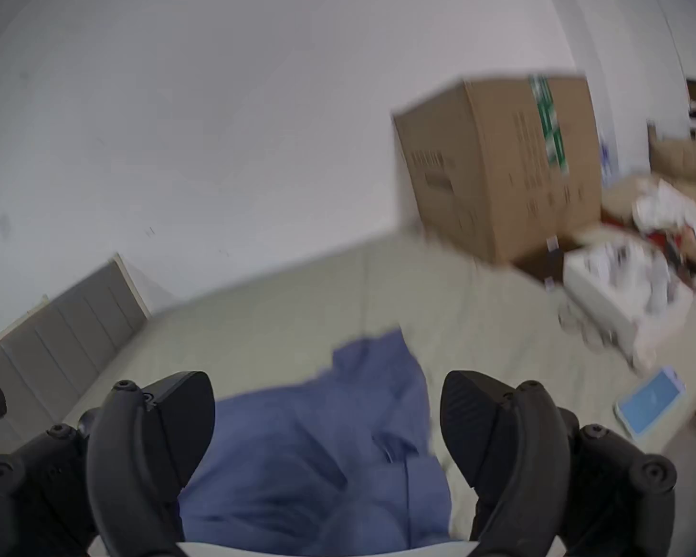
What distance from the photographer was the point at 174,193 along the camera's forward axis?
1026 mm

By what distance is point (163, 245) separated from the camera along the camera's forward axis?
1113 millimetres

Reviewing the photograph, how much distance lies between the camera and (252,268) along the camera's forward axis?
1.223 metres

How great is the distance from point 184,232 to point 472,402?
1.329 m

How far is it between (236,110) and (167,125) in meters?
0.334

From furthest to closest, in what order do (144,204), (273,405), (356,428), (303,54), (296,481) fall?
(144,204), (303,54), (273,405), (356,428), (296,481)

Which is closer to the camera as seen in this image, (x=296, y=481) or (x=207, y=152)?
(x=296, y=481)

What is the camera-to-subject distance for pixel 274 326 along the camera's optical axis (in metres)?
0.782

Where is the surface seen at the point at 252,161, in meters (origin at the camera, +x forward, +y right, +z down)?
(1.030, -0.403, -0.498)

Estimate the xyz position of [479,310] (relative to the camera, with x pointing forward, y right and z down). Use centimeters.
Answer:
(57.9, 30.4, 7.8)

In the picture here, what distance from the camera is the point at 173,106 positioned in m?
0.859

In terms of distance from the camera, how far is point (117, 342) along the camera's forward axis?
3.004 ft

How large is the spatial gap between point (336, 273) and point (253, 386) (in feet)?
1.767

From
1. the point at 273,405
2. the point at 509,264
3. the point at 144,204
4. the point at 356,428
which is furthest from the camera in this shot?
the point at 144,204

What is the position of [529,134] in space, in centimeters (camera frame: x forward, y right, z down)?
(54.6, 49.0, -36.4)

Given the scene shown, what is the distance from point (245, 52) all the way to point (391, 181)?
875mm

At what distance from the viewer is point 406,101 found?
1.009 metres

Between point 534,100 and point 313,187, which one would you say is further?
point 313,187

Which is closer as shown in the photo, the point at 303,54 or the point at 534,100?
the point at 534,100

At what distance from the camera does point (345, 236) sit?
1.224 meters

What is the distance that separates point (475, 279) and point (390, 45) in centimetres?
104.0

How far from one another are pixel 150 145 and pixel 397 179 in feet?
3.810

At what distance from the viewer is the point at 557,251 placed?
65.1 centimetres
